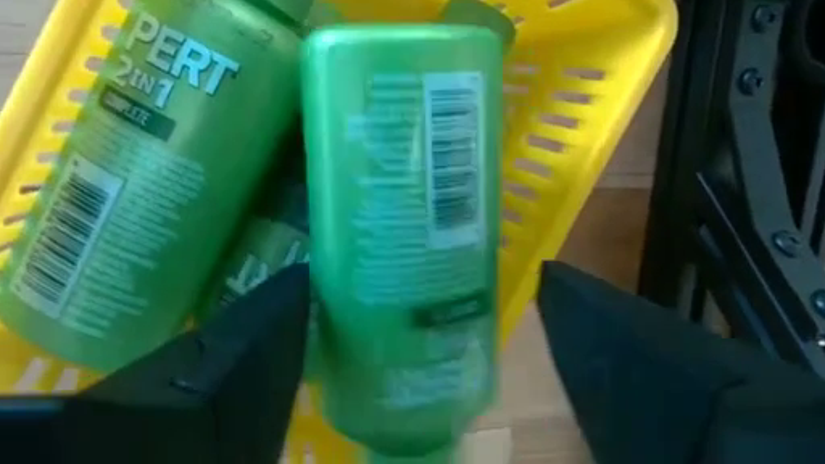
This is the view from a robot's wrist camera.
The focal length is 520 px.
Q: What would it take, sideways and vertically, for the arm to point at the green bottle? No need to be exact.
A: 1 centimetre to the left / 2 centimetres up.
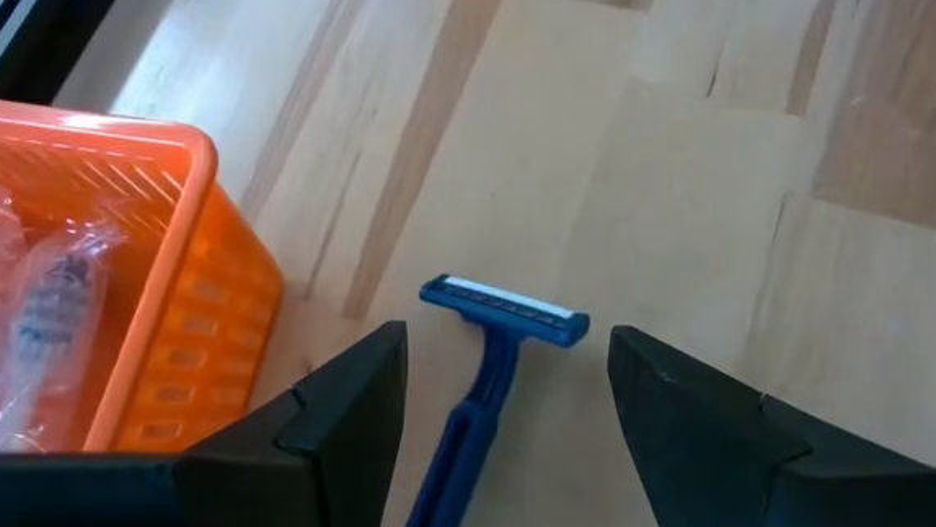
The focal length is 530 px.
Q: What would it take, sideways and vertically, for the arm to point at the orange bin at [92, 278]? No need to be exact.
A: 11 centimetres to the left / 0 centimetres up.
